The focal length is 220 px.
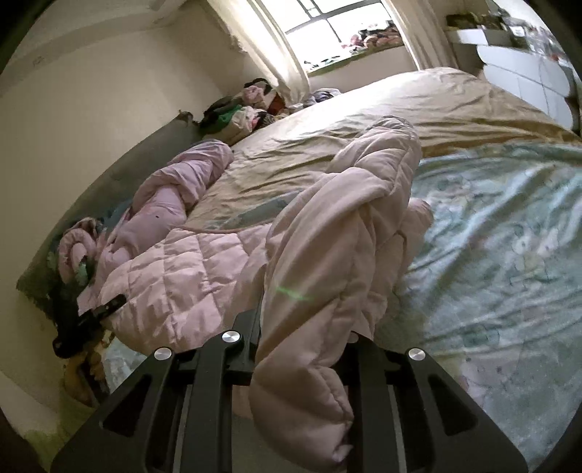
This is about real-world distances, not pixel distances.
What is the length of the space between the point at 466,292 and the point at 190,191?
113.3cm

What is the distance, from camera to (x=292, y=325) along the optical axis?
7.3cm

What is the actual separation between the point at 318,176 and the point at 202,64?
3.02m

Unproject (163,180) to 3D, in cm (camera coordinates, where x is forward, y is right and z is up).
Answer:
(95.9, -62.9, 29.2)

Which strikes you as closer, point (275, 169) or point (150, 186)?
point (275, 169)

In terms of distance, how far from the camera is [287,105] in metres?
2.14

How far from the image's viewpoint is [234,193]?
870 millimetres

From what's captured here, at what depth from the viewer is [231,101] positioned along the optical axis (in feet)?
5.96

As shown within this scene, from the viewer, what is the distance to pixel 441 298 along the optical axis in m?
0.20

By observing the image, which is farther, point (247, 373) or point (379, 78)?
point (379, 78)

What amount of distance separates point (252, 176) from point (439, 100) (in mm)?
803

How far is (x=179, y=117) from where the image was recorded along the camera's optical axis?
182.6 centimetres

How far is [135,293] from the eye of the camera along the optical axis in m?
0.29

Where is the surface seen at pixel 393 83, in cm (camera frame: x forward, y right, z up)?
(93.0, 58.4, 87.8)

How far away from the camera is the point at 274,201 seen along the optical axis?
0.56 meters

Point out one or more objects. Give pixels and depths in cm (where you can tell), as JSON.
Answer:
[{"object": "grey headboard", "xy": [109, 182], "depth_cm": 121.2}, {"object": "pale printed sheet", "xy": [491, 237]}, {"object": "jacket", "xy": [327, 255]}]

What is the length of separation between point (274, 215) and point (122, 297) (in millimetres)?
352

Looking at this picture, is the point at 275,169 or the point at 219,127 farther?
the point at 219,127
